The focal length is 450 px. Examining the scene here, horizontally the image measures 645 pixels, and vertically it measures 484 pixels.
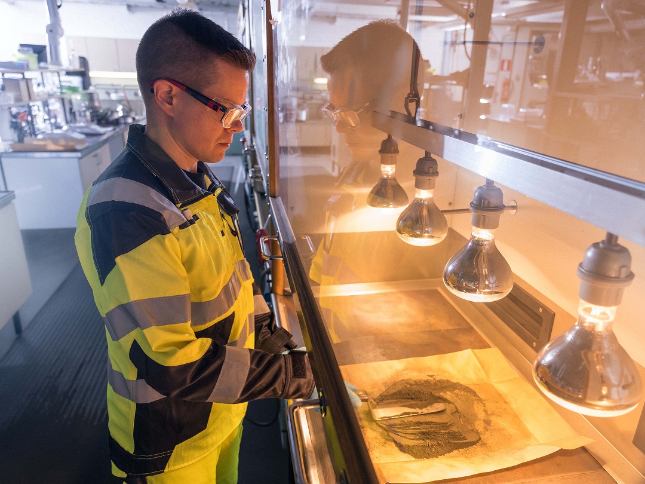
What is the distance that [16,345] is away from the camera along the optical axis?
3077 millimetres

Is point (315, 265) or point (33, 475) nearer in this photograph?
point (315, 265)

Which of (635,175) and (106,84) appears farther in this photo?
(106,84)

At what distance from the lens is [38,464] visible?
6.95 feet

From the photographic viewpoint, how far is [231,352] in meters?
1.02

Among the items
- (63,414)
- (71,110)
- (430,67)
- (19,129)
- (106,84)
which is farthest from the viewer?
(106,84)

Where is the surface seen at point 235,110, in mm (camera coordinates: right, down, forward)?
(-216, -328, 1143)

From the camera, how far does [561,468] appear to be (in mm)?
892

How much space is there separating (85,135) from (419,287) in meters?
6.08

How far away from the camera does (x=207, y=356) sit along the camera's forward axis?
3.29 feet

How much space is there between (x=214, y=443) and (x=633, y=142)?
1.20 meters

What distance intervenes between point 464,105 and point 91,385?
8.50 feet

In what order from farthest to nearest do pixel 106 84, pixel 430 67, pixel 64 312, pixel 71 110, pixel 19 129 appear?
pixel 106 84 → pixel 71 110 → pixel 19 129 → pixel 64 312 → pixel 430 67

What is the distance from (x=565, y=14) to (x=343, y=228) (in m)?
0.85

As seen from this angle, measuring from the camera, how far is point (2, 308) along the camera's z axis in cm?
292

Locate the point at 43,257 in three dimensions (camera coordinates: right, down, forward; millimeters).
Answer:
(-2691, 153, 4469)

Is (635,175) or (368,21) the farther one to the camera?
(368,21)

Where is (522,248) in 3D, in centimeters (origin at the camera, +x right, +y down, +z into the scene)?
(43, 1, 96)

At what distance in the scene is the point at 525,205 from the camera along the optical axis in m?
0.92

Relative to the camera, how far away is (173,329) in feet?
3.16

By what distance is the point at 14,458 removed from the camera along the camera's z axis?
7.06 feet

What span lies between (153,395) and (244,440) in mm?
1269

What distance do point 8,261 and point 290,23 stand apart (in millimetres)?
2655
